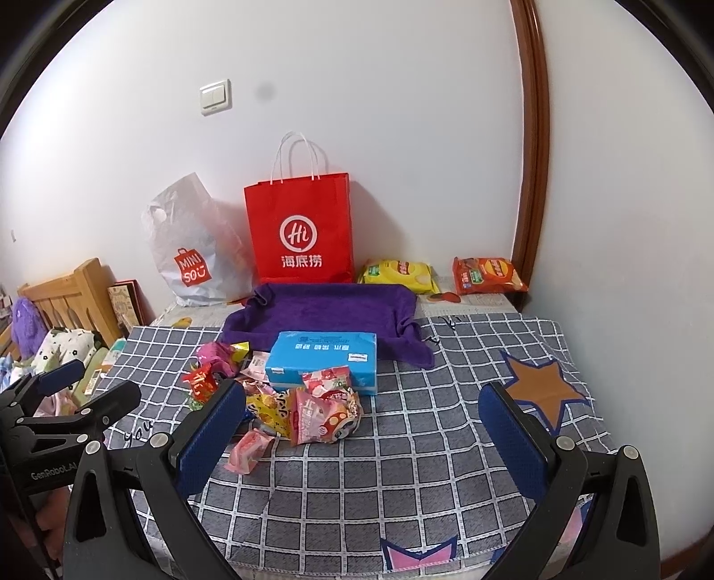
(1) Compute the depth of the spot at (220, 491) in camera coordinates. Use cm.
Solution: 23.7 centimeters.
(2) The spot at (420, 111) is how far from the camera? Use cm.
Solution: 51.6 centimeters.
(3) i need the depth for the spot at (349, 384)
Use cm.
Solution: 35.1 centimeters.
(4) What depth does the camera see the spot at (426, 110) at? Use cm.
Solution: 51.4 centimeters.
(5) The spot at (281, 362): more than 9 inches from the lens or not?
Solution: Yes.
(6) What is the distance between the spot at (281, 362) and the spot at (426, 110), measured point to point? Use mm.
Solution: 611 millimeters.
